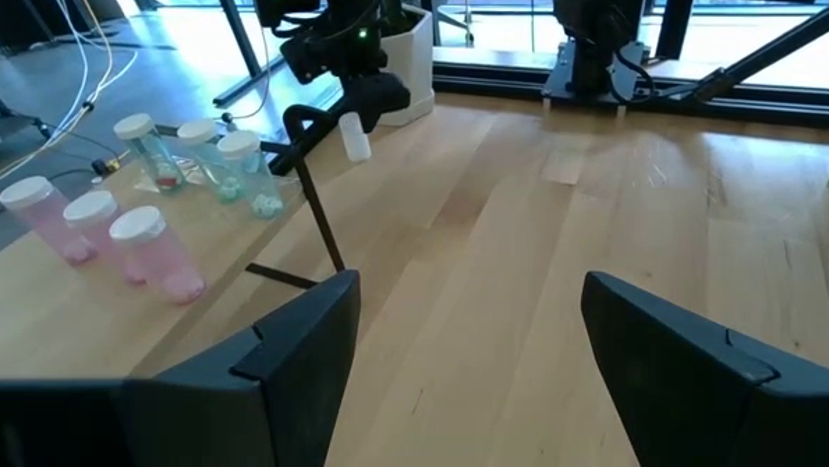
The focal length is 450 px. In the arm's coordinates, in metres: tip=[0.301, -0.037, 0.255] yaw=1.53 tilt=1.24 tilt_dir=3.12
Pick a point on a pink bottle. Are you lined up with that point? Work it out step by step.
Pink bottle: pixel (32, 200)
Spot straight below the gripper: below the picture
Offset right in the picture ~ -0.271 m
Offset up in the picture ~ 0.158 m
Picture right, in the arm's axes = (cos(yaw), sin(yaw)) = (cos(1.53), sin(1.53)) = (0.041, 0.999)
Picture up, in the arm's axes = (-sin(yaw), cos(yaw)) = (-0.999, 0.041)
Move = offset right * picture right + offset up * picture up = -0.271 * (0.041, 0.999) + 0.158 * (-0.999, 0.041) = (-0.169, -0.264) m
Target = tip + move = (0.301, -0.037) + (-0.169, -0.264) = (0.132, -0.301) m
Length of the move = sqrt((-0.169)**2 + (-0.264)**2) = 0.313 m
Lined up (within 0.02 m)? 0.313 >= 0.02, so no
